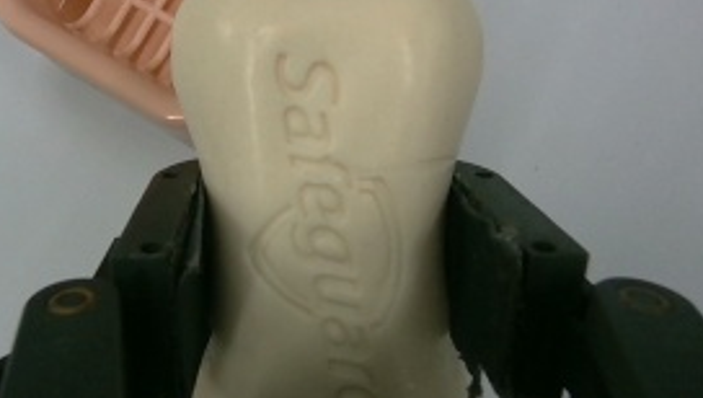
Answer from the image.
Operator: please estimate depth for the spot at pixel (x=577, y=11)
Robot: 17.5 centimeters
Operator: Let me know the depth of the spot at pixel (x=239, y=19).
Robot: 7.7 centimeters
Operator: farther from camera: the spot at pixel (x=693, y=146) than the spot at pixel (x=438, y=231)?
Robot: yes
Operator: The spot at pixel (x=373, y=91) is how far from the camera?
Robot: 7.9 centimeters
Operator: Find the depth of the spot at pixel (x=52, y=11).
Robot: 14.5 centimeters
